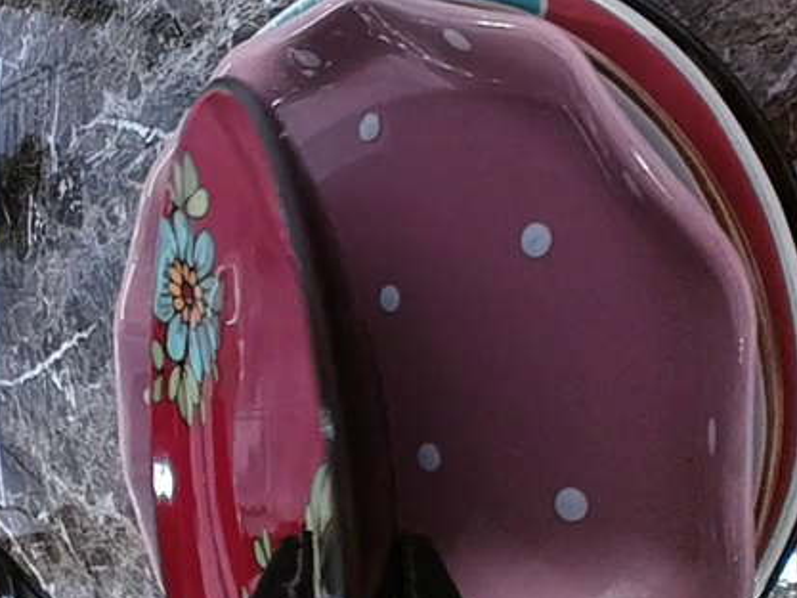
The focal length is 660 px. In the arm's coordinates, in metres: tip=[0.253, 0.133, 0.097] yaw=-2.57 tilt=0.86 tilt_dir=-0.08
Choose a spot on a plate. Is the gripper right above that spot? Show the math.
Plate: pixel (555, 302)
Spot straight below the gripper: (480, 497)
Error right in the image ≈ 0.015 m
Error up in the image ≈ 0.039 m
Image right, in the arm's axes = (cos(yaw), sin(yaw)) = (cos(-2.57), sin(-2.57)) = (-0.841, -0.541)
Image up, in the arm's axes = (-sin(yaw), cos(yaw)) = (0.541, -0.841)
Move = error right · image right + error up · image up = 0.015 · (-0.841, -0.541) + 0.039 · (0.541, -0.841) = (0.008, -0.041) m
New position = tip + move = (0.253, 0.133) + (0.008, -0.041) = (0.261, 0.092) m
Distance to move = √(0.008² + (-0.041)²) = 0.042 m
Lined up (within 0.02 m)? 0.042 ≥ 0.02, so no
